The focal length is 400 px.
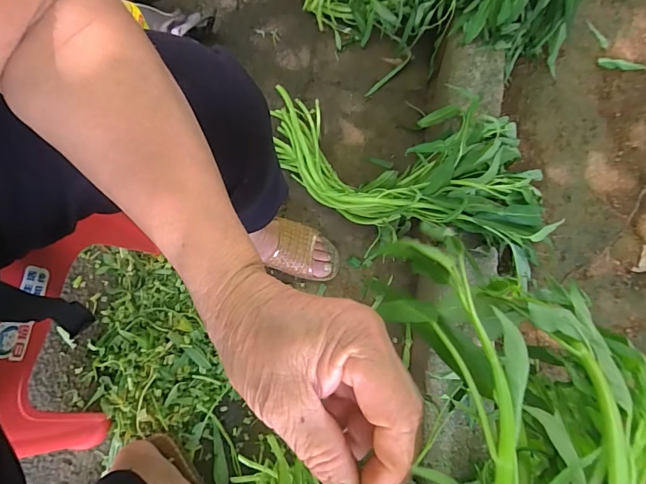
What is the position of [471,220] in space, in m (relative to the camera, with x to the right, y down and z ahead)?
(0.231, -0.033, 0.621)

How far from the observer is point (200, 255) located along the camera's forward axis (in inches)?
7.92

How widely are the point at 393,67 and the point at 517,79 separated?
268mm

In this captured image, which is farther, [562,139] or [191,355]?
[562,139]

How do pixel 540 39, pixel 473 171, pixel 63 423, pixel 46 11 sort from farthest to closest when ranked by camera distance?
pixel 540 39 > pixel 473 171 > pixel 63 423 > pixel 46 11

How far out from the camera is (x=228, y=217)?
206 millimetres

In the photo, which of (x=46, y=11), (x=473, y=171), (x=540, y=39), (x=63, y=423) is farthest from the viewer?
(x=540, y=39)

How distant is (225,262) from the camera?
0.202 meters

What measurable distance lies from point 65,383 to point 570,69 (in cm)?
116.5

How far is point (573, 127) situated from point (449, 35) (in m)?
0.320

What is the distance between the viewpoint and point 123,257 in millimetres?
710

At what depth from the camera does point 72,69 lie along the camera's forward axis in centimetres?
19.6

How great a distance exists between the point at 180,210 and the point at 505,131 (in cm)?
63.0

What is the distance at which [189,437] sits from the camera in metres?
0.636

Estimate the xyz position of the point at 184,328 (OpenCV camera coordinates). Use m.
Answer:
(-0.234, 0.146, 0.671)

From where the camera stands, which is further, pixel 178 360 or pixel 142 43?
pixel 178 360

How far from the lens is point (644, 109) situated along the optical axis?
0.845 metres

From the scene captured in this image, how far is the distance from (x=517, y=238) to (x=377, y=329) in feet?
1.709

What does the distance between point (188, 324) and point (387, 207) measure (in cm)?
39.4

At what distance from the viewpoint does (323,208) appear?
765 millimetres

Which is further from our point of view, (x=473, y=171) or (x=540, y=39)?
(x=540, y=39)

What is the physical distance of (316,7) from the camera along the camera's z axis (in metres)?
0.914

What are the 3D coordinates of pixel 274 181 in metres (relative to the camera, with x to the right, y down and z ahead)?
(-0.053, -0.066, 0.437)
